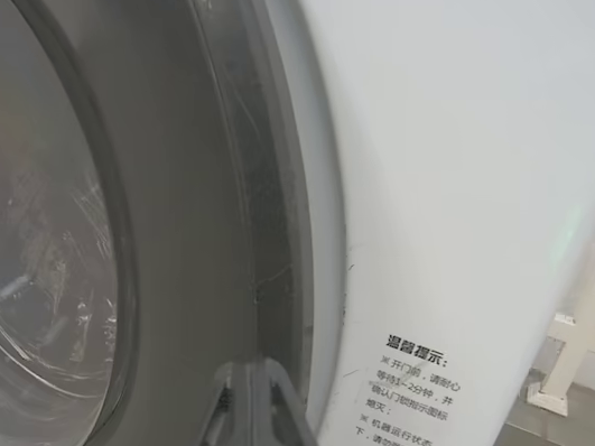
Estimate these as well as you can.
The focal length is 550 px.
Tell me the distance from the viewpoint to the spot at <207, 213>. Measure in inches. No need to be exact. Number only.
7
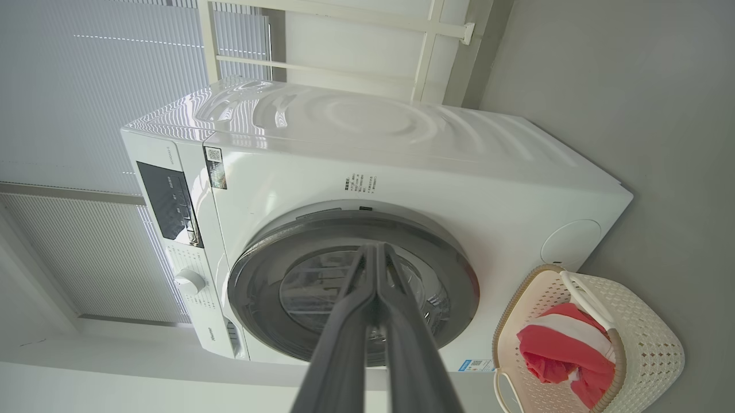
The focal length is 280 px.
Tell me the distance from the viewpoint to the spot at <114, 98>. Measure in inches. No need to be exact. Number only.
48
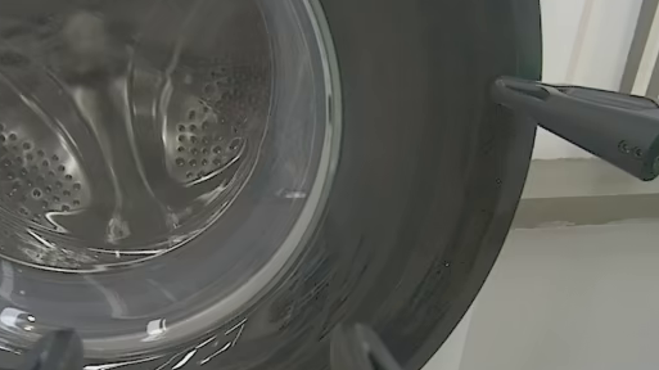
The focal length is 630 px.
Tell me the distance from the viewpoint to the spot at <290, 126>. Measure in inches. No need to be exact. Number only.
16
